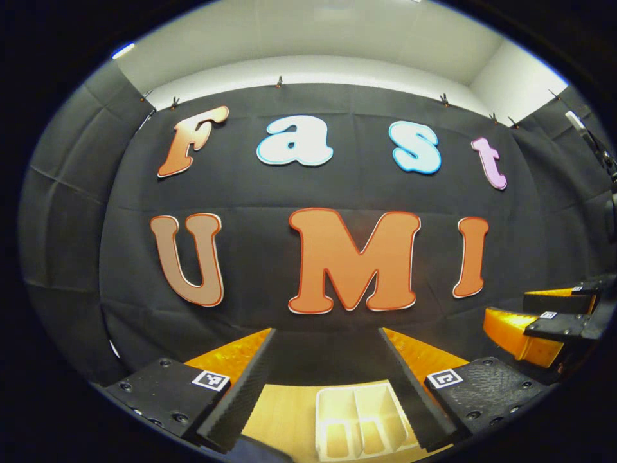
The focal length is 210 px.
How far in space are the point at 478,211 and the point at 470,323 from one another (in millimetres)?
483

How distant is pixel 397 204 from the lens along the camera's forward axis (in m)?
0.568

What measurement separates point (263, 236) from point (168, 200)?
39.5 cm

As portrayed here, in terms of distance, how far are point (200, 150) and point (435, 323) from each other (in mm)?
1069

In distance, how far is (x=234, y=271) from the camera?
22.21 inches

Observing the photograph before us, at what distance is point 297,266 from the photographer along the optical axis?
55.9 centimetres

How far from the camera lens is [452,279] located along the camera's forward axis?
53.8 cm

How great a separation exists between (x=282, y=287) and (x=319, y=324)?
0.554 feet

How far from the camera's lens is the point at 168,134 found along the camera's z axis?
643mm

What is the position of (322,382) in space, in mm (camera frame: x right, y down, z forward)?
(36, 610, 543)

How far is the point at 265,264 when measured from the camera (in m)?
0.564

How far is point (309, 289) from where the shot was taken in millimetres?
548

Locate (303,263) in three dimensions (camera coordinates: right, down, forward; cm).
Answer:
(-1.5, 10.1, 55.5)

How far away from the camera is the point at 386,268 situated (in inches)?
21.44

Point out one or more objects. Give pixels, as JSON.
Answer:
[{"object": "black cloth wall", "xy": [125, 212]}, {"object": "pale ceiling", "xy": [324, 38]}]
